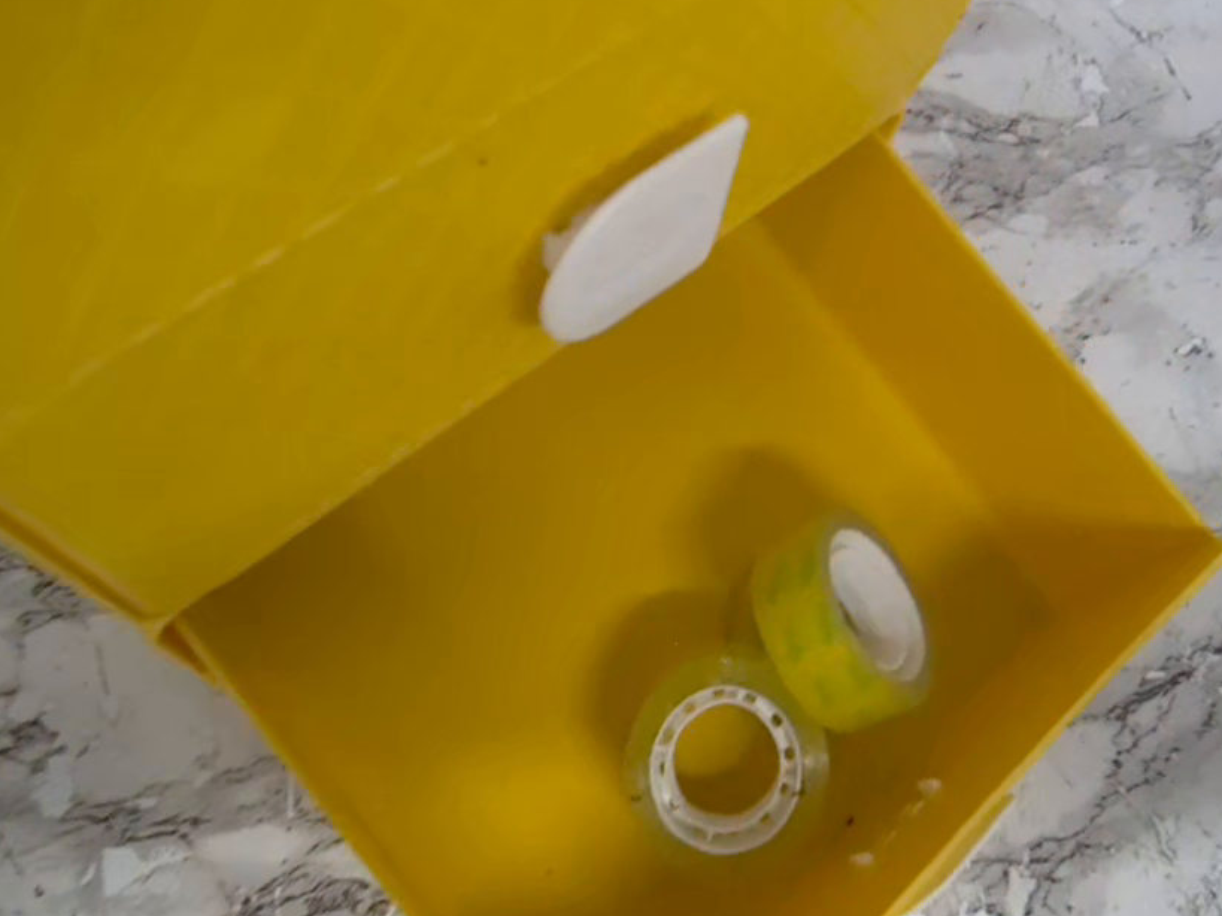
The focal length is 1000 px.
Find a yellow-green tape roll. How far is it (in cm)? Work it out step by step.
Location: (837, 609)
Endpoints: (796, 534), (888, 717)
Apparent span = sqrt((888 - 796)**2 + (717 - 534)**2) = 205 px
Physical span ~ 4.3 cm
Depth = focal length * physical span / apparent span = 1000 * 4.3 / 205 = 21.0 cm
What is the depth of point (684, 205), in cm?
15.4
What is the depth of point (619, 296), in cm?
16.6
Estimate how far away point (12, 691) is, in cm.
23.2
